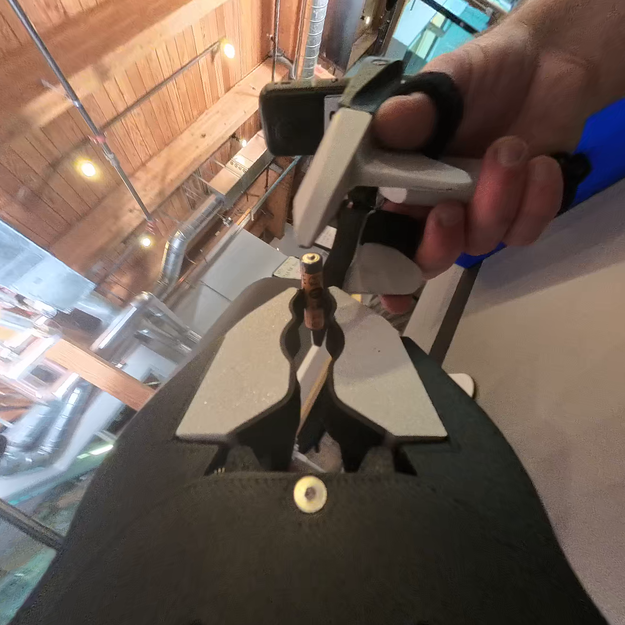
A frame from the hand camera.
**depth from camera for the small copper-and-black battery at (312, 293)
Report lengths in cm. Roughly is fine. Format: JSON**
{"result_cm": 12}

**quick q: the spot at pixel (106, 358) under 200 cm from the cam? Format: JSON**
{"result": false}

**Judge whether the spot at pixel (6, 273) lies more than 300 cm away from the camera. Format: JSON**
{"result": false}

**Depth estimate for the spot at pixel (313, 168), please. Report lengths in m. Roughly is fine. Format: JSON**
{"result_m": 0.10}

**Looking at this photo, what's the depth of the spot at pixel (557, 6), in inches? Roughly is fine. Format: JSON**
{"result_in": 5}

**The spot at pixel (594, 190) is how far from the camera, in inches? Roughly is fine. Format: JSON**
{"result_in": 12}

